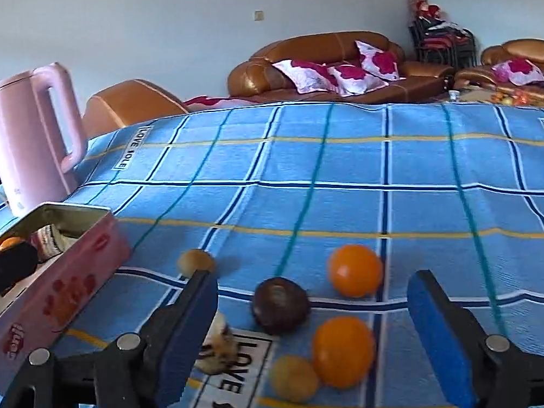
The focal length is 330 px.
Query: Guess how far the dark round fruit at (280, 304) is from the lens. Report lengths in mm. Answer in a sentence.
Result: From where the picture was taken, the dark round fruit at (280, 304) is about 194 mm away.
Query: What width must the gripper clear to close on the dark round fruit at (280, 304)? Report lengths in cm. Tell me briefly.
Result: The dark round fruit at (280, 304) is roughly 4 cm across.
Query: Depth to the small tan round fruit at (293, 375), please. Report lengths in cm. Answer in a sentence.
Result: Measured from the camera, the small tan round fruit at (293, 375) is 15 cm away.
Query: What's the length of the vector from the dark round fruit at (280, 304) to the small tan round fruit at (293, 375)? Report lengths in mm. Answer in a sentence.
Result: The dark round fruit at (280, 304) and the small tan round fruit at (293, 375) are 51 mm apart.
